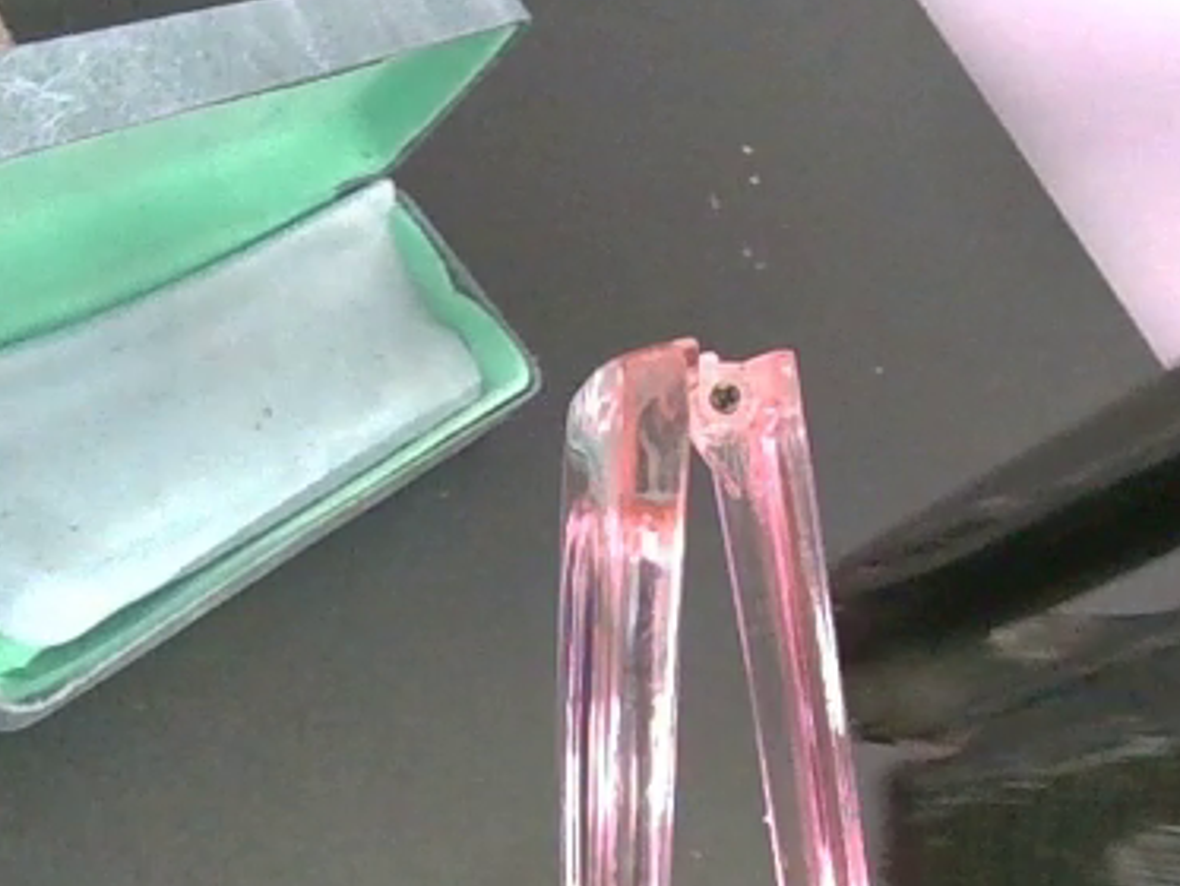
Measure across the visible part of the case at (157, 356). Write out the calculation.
Actual span ≈ 10.8 cm
Edge pixels: (95, 35), (207, 610)
Span in pixels = √((207 - 95)² + (610 - 35)²) = 586 px
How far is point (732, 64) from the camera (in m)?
0.473
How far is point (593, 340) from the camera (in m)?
0.365
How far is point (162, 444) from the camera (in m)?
0.263
